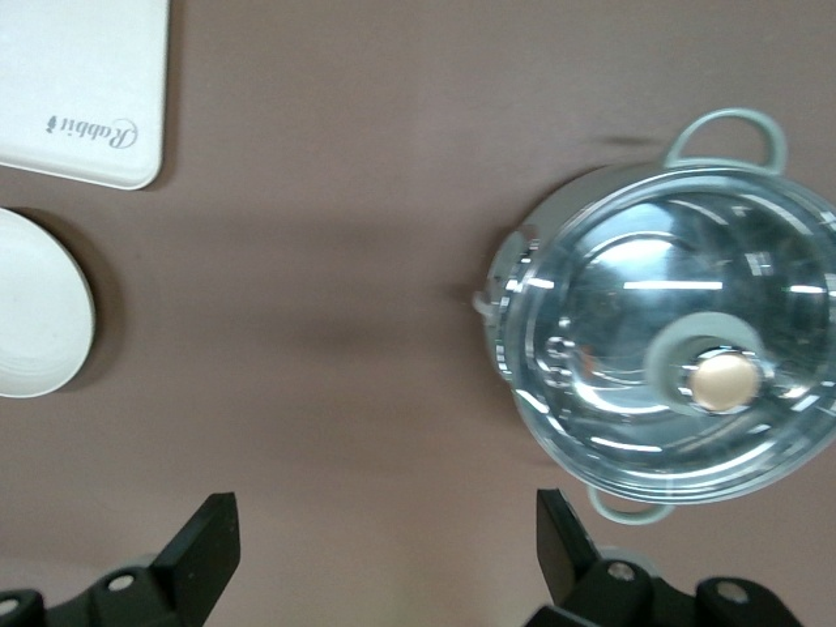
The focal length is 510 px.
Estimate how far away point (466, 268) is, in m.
0.47
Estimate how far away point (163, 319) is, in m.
0.51
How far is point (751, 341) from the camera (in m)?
0.30
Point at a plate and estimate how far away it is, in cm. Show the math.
Position in the image: (47, 319)
Edge pixels: (47, 233), (47, 392)
Apparent span = 392 − 233 = 159 px
Physical span ≈ 16.5 cm
Distance = focal length × physical span / apparent span = 510 × 16.5 / 159 = 52.9 cm
